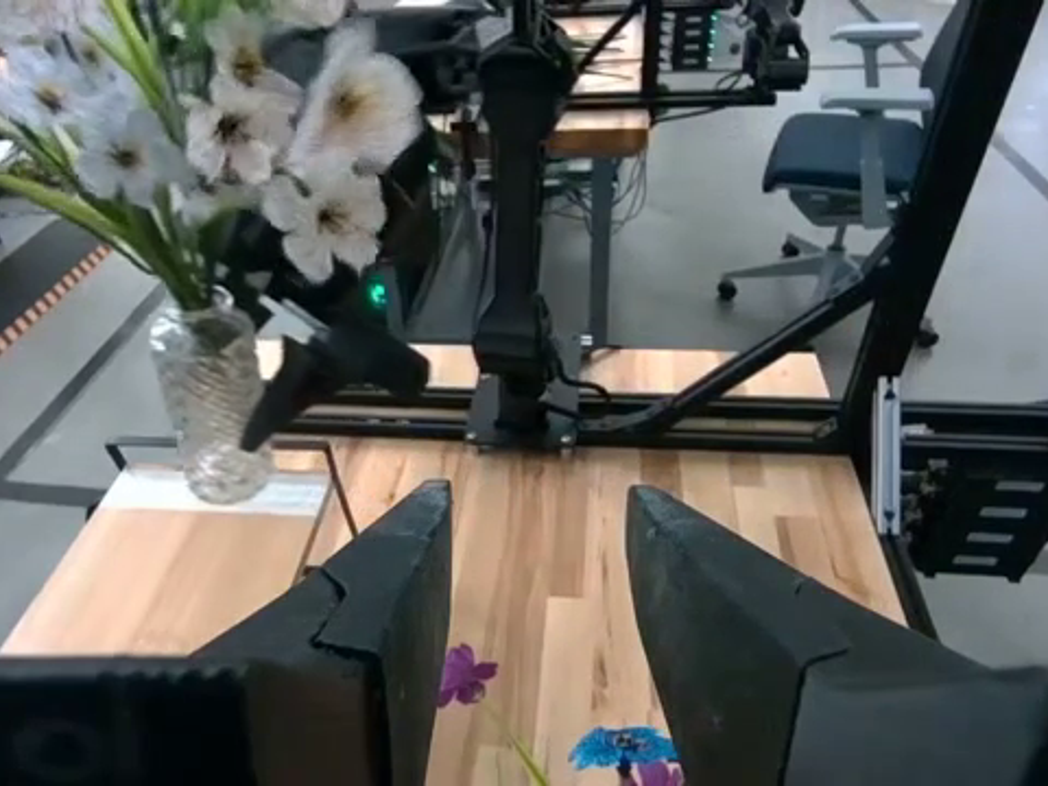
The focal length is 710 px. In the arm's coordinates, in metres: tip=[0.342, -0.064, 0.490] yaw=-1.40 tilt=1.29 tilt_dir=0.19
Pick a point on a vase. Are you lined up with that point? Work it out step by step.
Vase: pixel (201, 339)
Going straight down, the gripper lands: below the picture
Offset right in the picture: about -0.167 m
Offset up in the picture: about 0.243 m
Picture right, in the arm's axes = (cos(yaw), sin(yaw)) = (cos(-1.40), sin(-1.40)) = (0.170, -0.985)
Picture up, in the arm's axes = (-sin(yaw), cos(yaw)) = (0.985, 0.170)
Move = offset right * picture right + offset up * picture up = -0.167 * (0.170, -0.985) + 0.243 * (0.985, 0.170) = (0.211, 0.206) m
Goal = tip + move = (0.342, -0.064) + (0.211, 0.206) = (0.553, 0.142) m
Length of the move = sqrt(0.211^2 + 0.206^2) = 0.295 m
Lined up (within 0.02 m)? 0.295 >= 0.02, so no
